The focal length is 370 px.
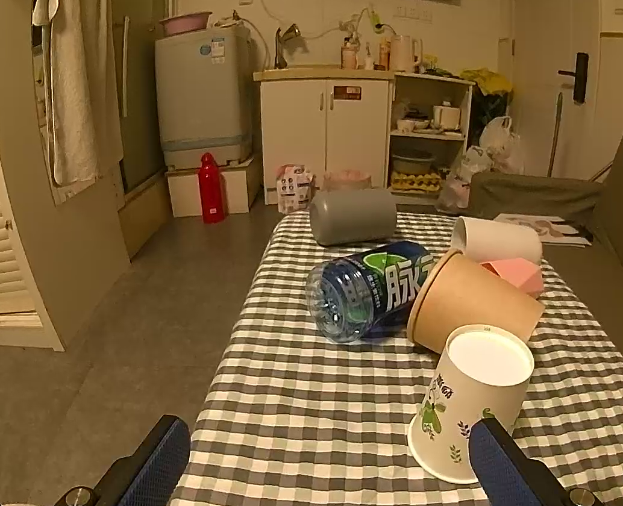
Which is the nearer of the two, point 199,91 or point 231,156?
point 199,91

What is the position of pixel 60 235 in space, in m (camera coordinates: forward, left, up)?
(1.073, 0.865, 0.100)

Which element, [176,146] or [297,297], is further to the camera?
[176,146]

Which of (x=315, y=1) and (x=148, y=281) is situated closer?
(x=148, y=281)

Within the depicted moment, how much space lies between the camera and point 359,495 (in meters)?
0.18

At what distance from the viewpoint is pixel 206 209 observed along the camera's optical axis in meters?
1.98

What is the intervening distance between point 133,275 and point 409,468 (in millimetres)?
1557

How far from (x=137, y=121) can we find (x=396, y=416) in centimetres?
192.0

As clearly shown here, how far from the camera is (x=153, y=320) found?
120.3cm

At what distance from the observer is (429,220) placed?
588 mm

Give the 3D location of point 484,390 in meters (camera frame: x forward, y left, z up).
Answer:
(0.163, -0.088, -0.067)

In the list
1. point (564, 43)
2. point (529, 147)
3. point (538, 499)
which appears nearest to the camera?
point (538, 499)

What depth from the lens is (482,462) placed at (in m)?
0.09

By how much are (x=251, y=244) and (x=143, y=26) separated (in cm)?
136.8

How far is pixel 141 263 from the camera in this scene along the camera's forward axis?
1.60 metres

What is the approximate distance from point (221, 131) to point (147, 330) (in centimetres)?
118.6

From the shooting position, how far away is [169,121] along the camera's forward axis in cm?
187.2

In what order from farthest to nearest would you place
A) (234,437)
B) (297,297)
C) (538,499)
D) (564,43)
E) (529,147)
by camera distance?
(529,147)
(564,43)
(297,297)
(234,437)
(538,499)

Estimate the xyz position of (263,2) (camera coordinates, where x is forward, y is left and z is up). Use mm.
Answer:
(2003, 322, 1659)

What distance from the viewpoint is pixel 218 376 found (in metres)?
0.28

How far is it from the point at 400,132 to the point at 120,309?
5.617ft

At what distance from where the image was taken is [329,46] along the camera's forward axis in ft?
7.00

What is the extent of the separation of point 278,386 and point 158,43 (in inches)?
81.17
